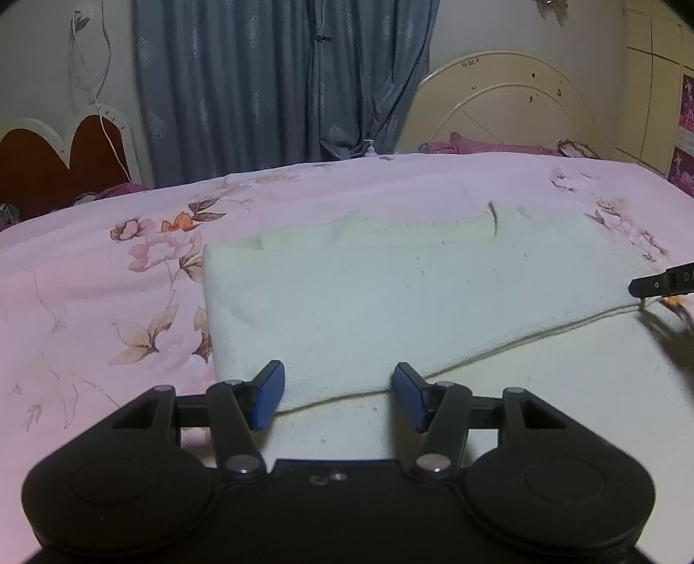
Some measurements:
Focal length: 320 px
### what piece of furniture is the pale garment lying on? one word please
bed

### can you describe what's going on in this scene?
a pale garment is laid out on a bed with a pink floral sheet, with a black gripper with blue tips in front of it. another dark gripper tip reaches in from the right at the garment's edge. behind the bed there's a blue-grey curtain and a rounded cream headboard.

### In this photo, does the cream headboard at (498, 103) lie less than 230 centimetres from the point the shot was taken from?
Yes

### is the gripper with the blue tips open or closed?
it's open

### Where along the depth axis is the pink floral bedsheet at (87, 303), counting from the camera in cm? Tell me briefly.
20.1 centimetres.

### State how much farther from the camera pixel (126, 219) is than pixel (229, 349). (in cm) Tell me briefly.
12.7 centimetres, approximately.

